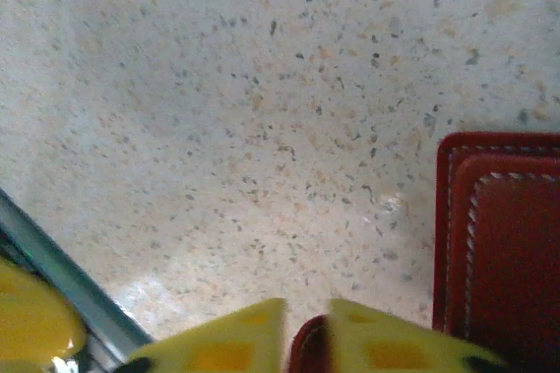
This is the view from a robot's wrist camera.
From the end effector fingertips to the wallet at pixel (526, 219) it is 5.3cm.
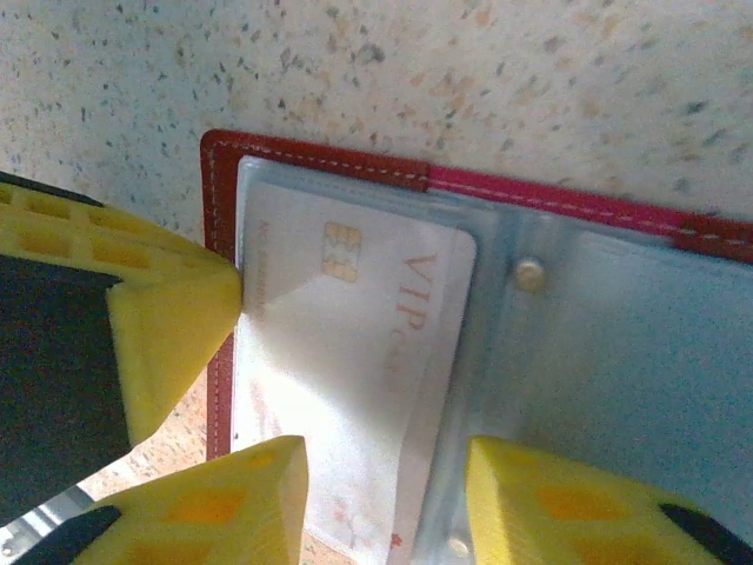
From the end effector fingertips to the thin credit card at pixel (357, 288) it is 3.5cm.
